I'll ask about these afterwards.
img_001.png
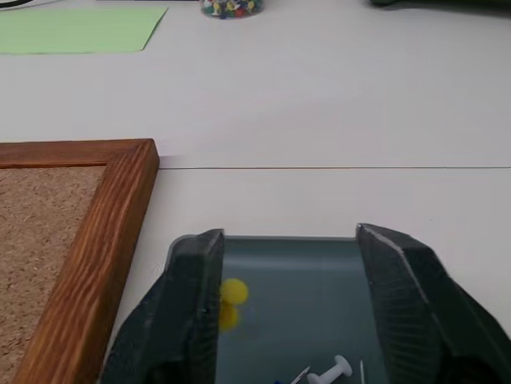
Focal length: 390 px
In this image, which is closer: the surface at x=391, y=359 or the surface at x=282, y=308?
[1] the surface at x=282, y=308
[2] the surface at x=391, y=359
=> 2
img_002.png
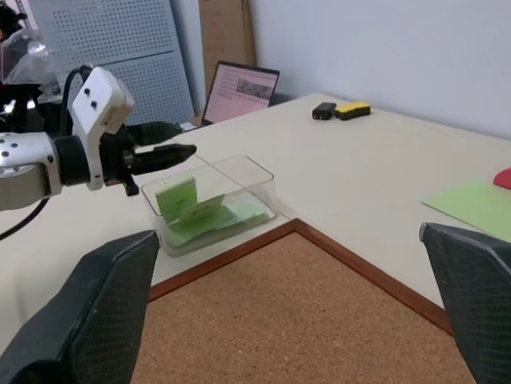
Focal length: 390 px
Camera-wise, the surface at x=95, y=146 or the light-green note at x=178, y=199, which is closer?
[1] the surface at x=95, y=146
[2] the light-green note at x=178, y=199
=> 1
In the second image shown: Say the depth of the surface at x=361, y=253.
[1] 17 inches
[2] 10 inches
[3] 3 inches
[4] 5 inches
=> 1
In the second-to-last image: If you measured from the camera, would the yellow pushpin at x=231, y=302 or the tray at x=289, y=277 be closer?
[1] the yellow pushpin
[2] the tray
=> 1
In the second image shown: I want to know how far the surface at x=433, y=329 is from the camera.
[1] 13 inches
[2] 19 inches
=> 1
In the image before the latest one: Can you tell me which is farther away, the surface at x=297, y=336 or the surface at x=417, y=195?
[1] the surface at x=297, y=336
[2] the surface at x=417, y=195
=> 2
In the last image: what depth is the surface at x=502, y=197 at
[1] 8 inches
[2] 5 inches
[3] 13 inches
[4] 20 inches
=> 4
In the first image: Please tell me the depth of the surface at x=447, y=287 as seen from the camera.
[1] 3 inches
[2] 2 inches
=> 1
